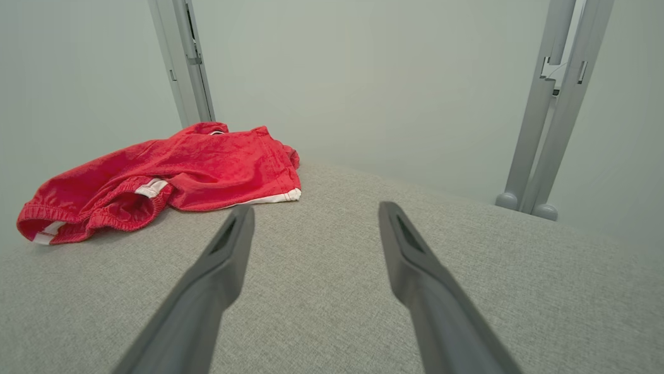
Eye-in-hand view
Tell me by how much point (35, 167) is farther from the camera than point (559, 245). Answer in centimetres. Round it. 44
Tell me by how much point (627, 69) is farther from the camera than point (245, 341). Answer in centimetres. Round it. 26
Tell me by how much point (300, 103) is farther from the camera than point (204, 265). Answer in centimetres. Round it. 81
Tell me if point (97, 128) is nearer to the camera than 56 centimeters. (Y/N) N
